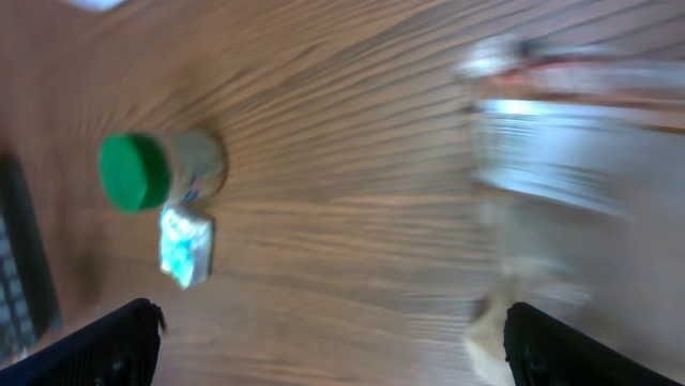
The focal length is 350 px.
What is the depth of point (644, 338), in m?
0.19
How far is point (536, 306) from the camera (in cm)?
21.9
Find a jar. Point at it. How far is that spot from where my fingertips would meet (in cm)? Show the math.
Where the fingertips would meet: at (338, 319), depth ≈ 9.5 cm
Jar: at (163, 169), depth ≈ 28.1 cm
Ahead = object depth - fingertip depth = 28.1 - 9.5 = 18.6 cm
Right of the fingertips ≈ -14.3 cm
Down from the fingertips ≈ -5.2 cm
Straight-line distance = √(ahead² + right² + down²) = √(18.6² + (-14.3)² + (-5.2)²) = 24.0 cm
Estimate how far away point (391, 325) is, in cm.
27.7
